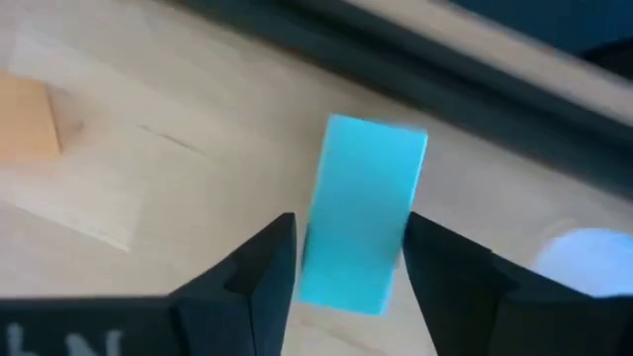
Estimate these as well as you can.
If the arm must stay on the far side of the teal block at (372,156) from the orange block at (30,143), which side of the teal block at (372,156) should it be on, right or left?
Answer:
right
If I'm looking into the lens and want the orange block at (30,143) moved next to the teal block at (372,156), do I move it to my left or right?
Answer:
left
